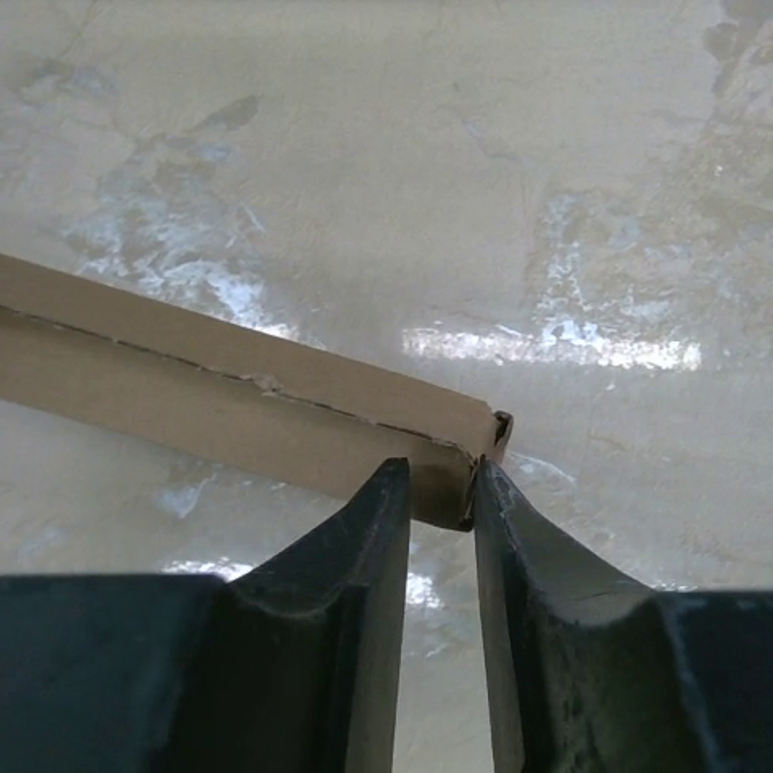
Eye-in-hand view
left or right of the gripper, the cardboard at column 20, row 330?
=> left
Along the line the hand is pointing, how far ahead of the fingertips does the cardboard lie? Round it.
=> 4cm
